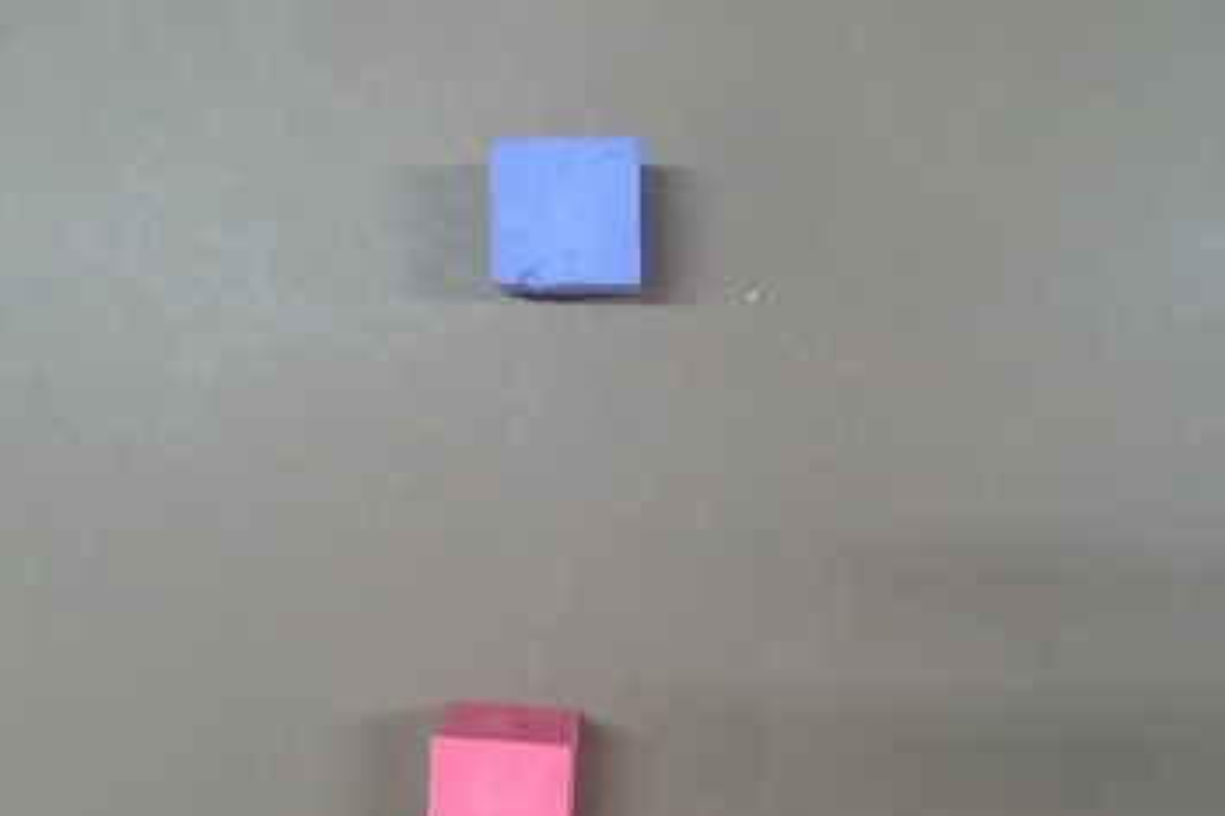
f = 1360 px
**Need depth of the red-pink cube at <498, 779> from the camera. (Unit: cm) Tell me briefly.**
Seen from the camera, the red-pink cube at <498, 779> lies at a depth of 57.7 cm.

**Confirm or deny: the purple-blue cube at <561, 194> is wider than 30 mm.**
yes

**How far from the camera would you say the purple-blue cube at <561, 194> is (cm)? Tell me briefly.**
Relative to the camera, the purple-blue cube at <561, 194> sits at a depth of 55.1 cm.

